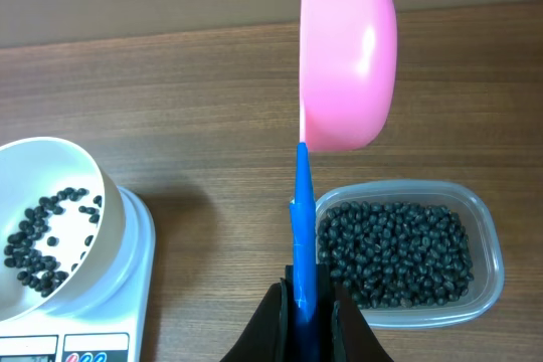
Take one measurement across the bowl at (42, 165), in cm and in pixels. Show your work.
Physical size: about 15.1 cm
Opposite edges: (58, 139), (58, 305)
Apparent size = 305 - 139 = 166 px
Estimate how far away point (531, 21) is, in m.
0.440
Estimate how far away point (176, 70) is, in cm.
45.9
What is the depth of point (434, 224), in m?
0.301
